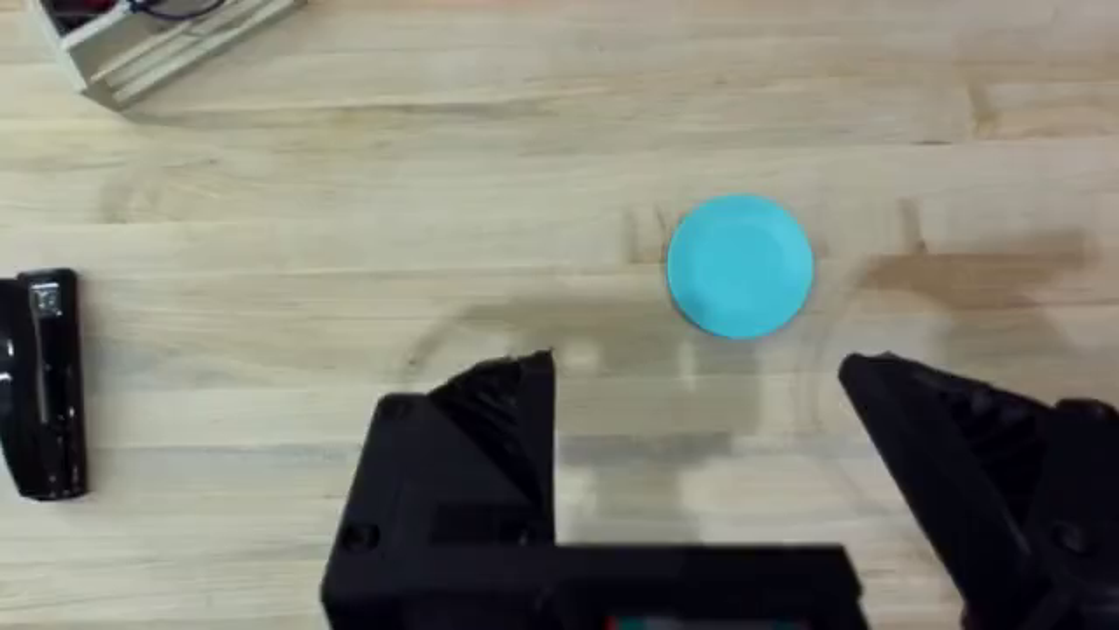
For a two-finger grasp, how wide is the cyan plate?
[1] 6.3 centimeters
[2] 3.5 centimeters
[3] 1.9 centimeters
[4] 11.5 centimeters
4
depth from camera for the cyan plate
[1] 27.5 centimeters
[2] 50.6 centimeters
2
